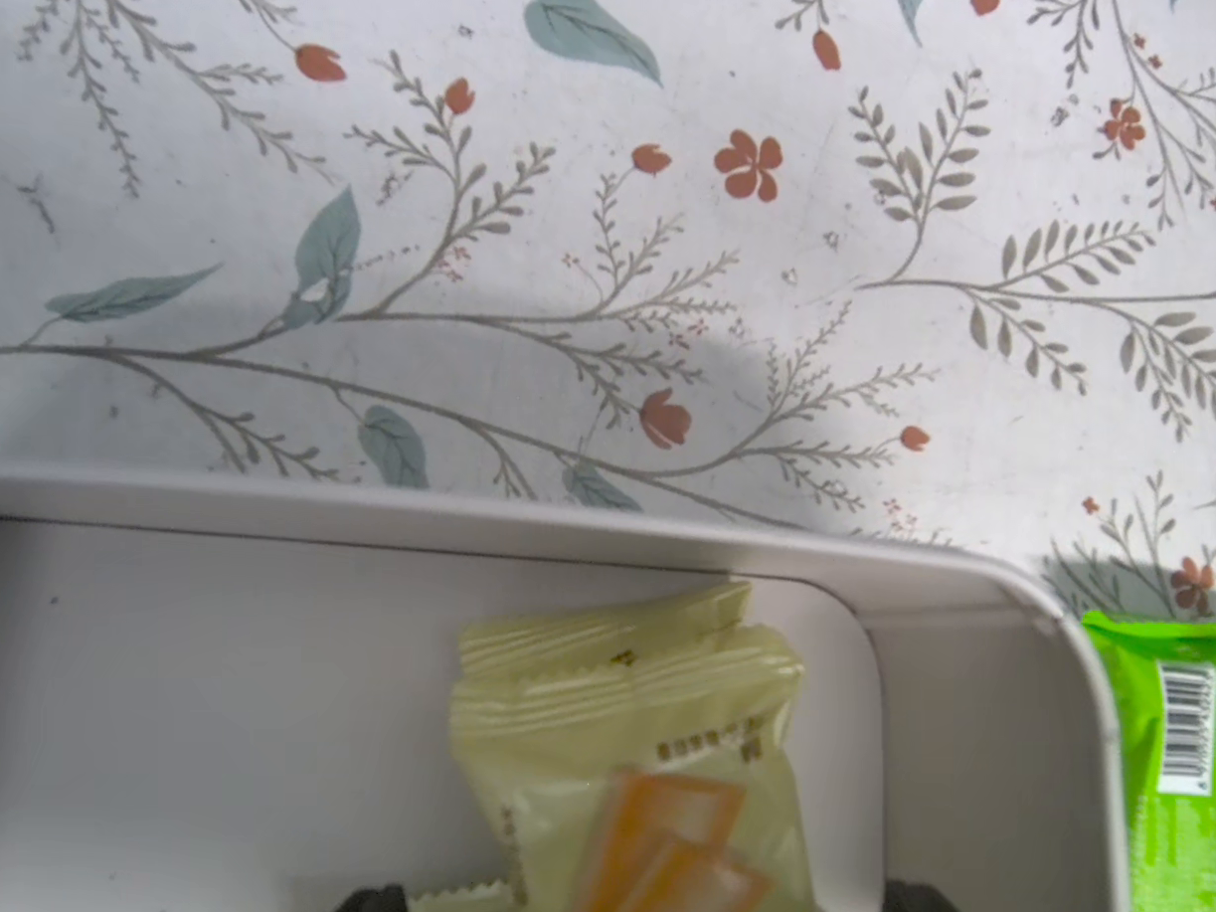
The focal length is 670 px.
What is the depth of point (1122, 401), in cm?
16.4
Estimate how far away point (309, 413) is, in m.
0.127
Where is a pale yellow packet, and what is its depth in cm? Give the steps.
Pixel: (631, 777)
Edges: (522, 911), (809, 881)
Size in the image = √((809 − 522)² + (911 − 881)²) = 289 px
Real size ≈ 4.1 cm
Depth = focal length × real size ÷ size in the image = 670 × 4.1 ÷ 289 = 9.5 cm
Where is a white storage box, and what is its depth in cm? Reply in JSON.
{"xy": [62, 719], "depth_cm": 11.2}
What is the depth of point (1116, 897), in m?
0.087
